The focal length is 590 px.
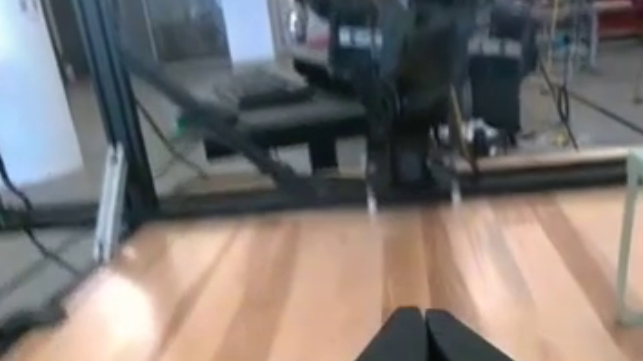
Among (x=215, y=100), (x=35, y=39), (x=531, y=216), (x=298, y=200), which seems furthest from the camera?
(x=35, y=39)

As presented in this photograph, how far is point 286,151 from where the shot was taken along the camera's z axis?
42.70 inches

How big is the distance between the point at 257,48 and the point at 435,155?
3511 millimetres

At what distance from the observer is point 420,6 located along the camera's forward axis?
544 millimetres

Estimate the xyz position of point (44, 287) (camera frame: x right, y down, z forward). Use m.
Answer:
(-0.289, 0.114, 0.637)

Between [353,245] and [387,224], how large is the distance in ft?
0.236

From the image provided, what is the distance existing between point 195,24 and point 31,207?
3.470 meters

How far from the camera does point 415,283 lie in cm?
54.1

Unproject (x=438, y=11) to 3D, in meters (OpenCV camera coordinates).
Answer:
(0.104, -0.147, 0.525)

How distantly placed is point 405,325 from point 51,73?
402.5cm

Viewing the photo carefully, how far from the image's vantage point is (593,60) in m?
4.502

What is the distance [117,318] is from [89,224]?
11.58 inches

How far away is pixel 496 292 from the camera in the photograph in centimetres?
50.6

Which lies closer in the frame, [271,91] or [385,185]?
[385,185]

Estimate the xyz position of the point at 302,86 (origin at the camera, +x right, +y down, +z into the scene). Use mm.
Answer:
(-34, -185, 1204)

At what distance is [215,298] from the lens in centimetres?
56.6

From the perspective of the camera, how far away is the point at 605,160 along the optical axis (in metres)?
0.773

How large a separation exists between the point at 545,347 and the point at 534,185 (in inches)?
14.11

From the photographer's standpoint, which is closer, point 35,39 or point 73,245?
point 73,245

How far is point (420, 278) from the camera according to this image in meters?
0.553

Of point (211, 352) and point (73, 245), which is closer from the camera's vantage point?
point (211, 352)

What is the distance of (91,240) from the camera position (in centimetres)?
76.1

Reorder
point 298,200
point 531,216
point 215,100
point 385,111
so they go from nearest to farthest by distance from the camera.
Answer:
point 531,216
point 385,111
point 298,200
point 215,100
